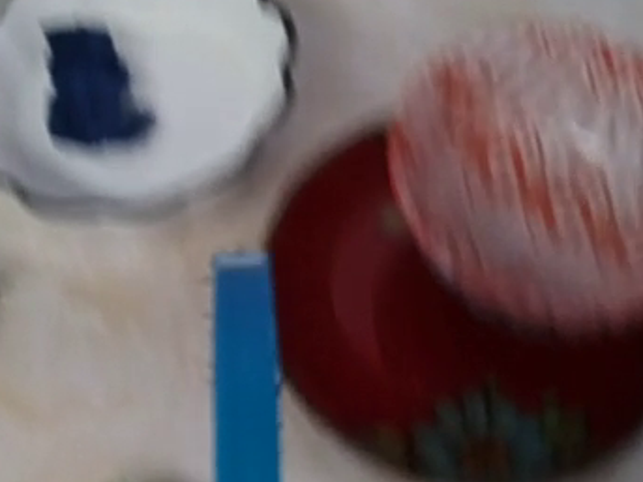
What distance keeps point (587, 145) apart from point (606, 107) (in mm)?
17

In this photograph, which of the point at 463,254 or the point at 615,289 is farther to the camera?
the point at 463,254

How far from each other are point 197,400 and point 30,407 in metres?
0.064

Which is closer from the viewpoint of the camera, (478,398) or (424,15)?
(478,398)

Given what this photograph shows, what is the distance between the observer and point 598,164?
1.210 ft

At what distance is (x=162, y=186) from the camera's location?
14.94 inches

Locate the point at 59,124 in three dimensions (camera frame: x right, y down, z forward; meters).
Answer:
(-0.109, -0.049, 0.390)

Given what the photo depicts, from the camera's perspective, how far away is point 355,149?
384 millimetres

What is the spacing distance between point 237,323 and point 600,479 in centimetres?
23.6

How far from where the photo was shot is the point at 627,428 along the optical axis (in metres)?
0.324

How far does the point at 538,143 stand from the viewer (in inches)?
14.71

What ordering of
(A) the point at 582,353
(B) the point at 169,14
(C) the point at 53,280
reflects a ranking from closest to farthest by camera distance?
(A) the point at 582,353 < (C) the point at 53,280 < (B) the point at 169,14

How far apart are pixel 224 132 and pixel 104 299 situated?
85mm

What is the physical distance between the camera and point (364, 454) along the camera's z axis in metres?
0.318

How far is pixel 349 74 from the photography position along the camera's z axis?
0.426m

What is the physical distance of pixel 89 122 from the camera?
0.390 meters

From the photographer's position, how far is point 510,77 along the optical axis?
36.1 cm

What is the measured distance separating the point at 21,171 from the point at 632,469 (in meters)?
0.261

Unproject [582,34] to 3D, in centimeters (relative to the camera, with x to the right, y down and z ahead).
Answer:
(9.8, -7.7, 35.2)

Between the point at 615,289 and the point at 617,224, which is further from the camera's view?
the point at 617,224

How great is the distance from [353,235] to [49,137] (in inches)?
5.39

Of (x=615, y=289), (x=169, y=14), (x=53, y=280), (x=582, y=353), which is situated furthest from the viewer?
(x=169, y=14)

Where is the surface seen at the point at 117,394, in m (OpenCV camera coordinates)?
(-0.076, 0.057, 0.347)
